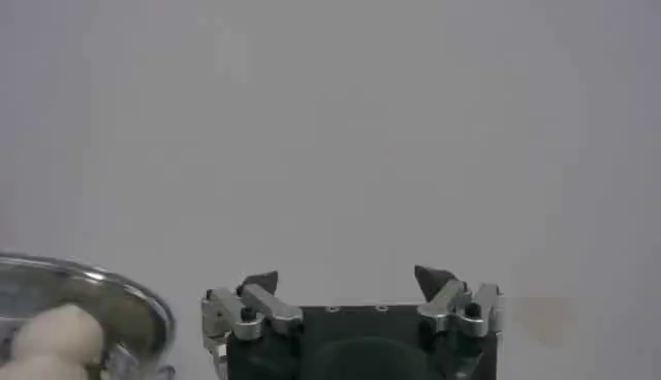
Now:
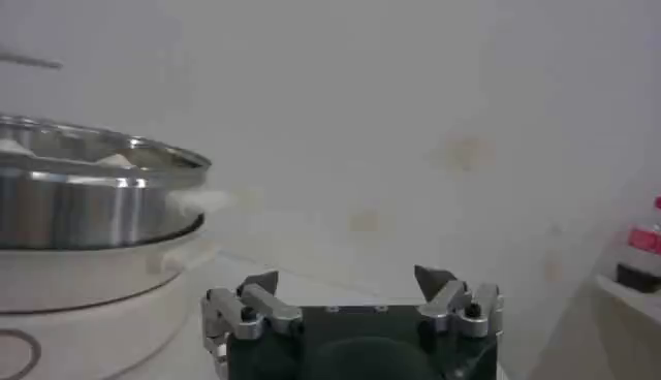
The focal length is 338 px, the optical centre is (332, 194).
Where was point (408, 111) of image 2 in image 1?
[464, 253]
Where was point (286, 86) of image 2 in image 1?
[311, 208]
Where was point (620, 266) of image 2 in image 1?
out of view
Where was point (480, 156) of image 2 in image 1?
[572, 328]
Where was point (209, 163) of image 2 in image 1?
[174, 334]
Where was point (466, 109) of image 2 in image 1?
[547, 259]
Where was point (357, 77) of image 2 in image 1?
[398, 206]
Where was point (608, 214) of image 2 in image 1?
out of view
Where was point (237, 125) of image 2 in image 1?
[251, 247]
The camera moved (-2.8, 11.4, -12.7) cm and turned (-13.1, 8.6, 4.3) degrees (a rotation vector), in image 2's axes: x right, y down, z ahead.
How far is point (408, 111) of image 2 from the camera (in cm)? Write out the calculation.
Match in image 1: (464, 253)
Lens distortion: small
Without the rotation = (464, 253) rotated by (13.1, -8.6, -4.3) degrees = (408, 167)
Disparity in y = 167 - 111 = 56 px
Pixels from centre = 167 - 194 = -27 px
Depth = (focal length * move down - pixels from centre * move ahead) / disparity = (338 * 11.4 - (-27) * (-12.7)) / 56 = (3853.2 - 342.9) / 56 = 3510.3 / 56 = 62.7 cm
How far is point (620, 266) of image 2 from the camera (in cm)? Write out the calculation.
Match in image 1: out of view, so can't triangulate
Estimated depth ~ 58.5 cm
